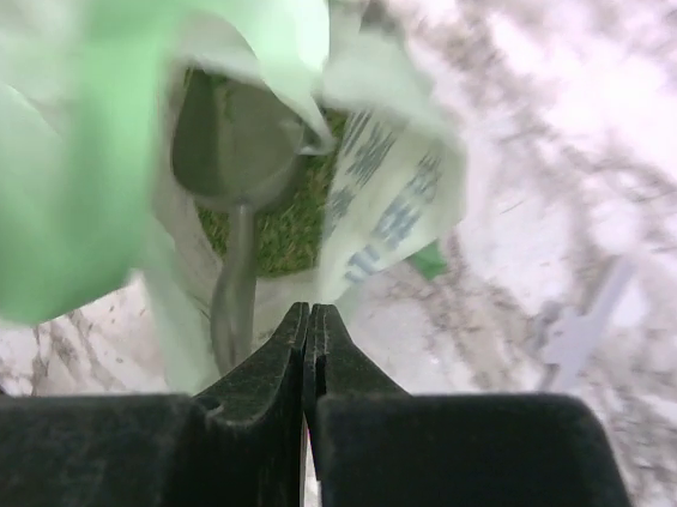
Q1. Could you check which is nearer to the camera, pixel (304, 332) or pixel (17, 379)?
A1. pixel (304, 332)

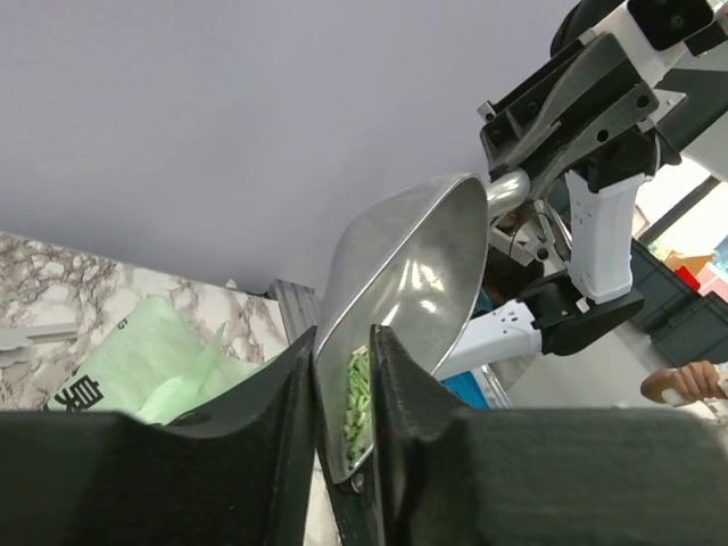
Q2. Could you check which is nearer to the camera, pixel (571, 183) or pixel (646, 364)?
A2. pixel (571, 183)

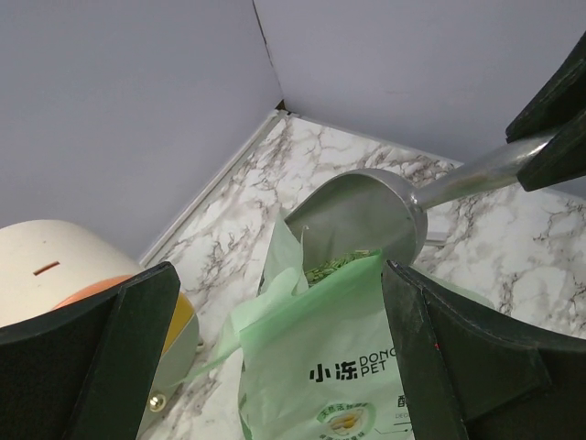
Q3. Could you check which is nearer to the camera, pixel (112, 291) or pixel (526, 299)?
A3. pixel (112, 291)

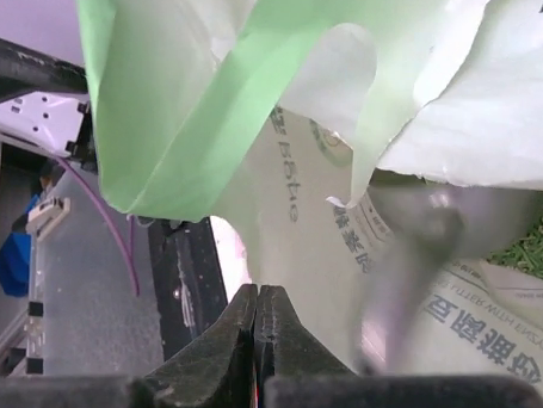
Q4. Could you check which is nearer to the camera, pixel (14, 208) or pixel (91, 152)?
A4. pixel (91, 152)

